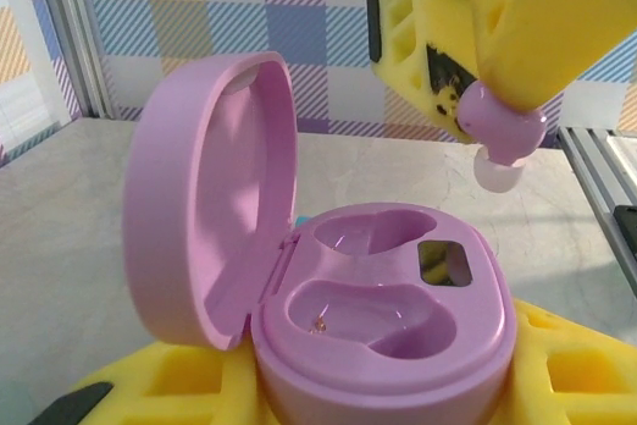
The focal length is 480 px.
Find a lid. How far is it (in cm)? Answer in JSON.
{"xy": [211, 170], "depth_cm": 7.7}
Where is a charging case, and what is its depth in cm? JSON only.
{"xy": [374, 310], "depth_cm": 7.4}
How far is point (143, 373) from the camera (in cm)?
6.3
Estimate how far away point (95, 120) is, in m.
0.708
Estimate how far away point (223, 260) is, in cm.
7.9
